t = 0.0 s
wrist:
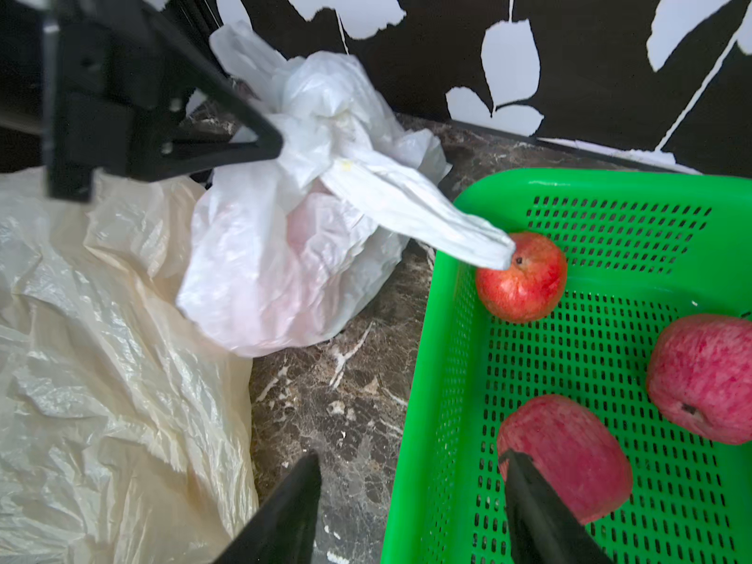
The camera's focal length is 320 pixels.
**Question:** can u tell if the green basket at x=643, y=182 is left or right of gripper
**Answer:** The answer is right.

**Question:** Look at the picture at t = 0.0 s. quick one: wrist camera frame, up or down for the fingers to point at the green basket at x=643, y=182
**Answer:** That's a move up.

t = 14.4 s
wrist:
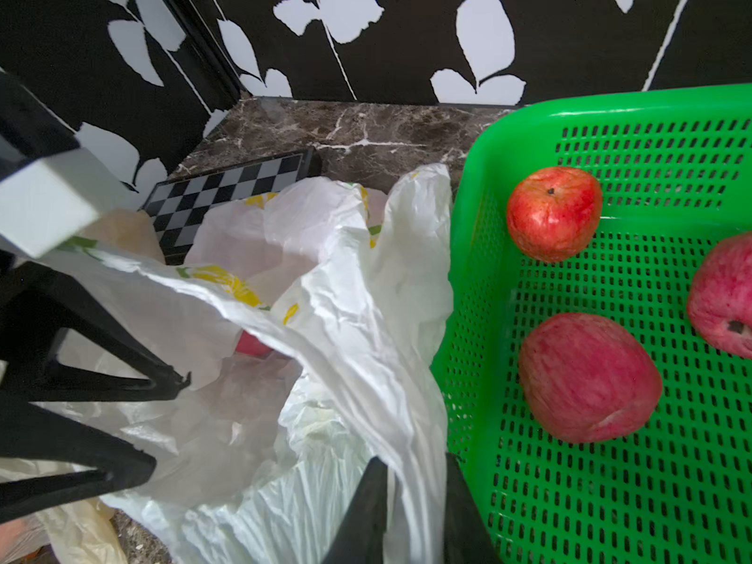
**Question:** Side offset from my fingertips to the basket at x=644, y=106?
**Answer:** Roughly 17.1 cm right for the basket at x=644, y=106.

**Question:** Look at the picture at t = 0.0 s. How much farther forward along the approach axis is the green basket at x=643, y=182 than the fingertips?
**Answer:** 18.5 cm or so.

